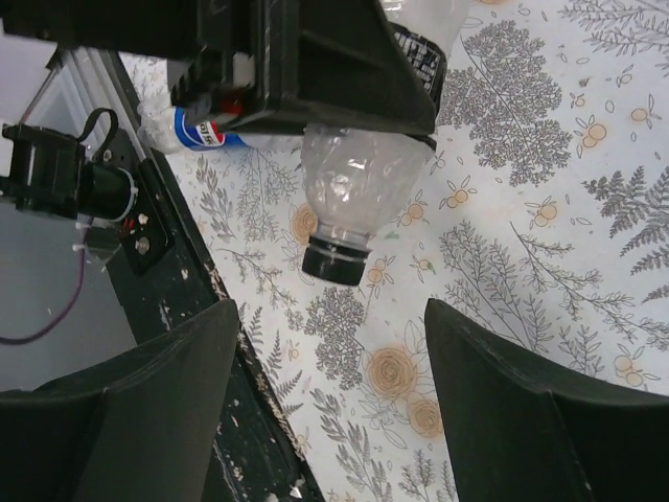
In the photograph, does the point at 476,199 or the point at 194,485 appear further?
the point at 476,199

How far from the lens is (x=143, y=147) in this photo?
1.655 feet

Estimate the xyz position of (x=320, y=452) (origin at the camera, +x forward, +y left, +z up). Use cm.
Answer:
(34.2, 1.2, -16.4)

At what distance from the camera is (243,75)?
0.124 meters

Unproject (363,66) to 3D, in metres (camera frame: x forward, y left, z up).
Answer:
(0.150, -0.010, 0.069)

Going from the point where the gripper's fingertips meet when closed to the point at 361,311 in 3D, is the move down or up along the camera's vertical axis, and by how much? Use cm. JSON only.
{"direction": "down", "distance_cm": 2.6}

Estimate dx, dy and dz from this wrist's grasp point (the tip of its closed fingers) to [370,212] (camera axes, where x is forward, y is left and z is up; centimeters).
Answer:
(3.3, -1.7, 3.8)

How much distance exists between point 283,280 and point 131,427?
1.007ft

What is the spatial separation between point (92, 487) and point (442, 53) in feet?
0.612

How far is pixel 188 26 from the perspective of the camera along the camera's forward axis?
0.132 meters

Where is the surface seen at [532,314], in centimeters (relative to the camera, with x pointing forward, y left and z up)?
(27.7, -13.4, -4.0)

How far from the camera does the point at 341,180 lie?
177mm

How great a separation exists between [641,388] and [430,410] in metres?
0.132

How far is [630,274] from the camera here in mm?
253

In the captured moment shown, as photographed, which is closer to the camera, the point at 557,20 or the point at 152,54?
the point at 152,54

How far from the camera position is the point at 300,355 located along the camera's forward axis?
0.361 m

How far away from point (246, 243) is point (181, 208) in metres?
0.109

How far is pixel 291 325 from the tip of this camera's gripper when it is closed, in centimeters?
22.8

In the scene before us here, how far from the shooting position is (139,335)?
0.467m

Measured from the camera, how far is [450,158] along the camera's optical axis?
316 mm

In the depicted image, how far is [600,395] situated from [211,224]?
0.408 meters

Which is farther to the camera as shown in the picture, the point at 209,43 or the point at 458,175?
the point at 458,175

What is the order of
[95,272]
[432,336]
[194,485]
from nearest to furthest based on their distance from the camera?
[194,485], [432,336], [95,272]

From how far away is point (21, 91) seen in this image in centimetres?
63.8

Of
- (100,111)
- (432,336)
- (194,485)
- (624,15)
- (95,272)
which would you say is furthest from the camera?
(95,272)

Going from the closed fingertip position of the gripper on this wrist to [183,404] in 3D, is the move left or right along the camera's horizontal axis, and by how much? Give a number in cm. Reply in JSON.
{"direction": "left", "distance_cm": 3.4}
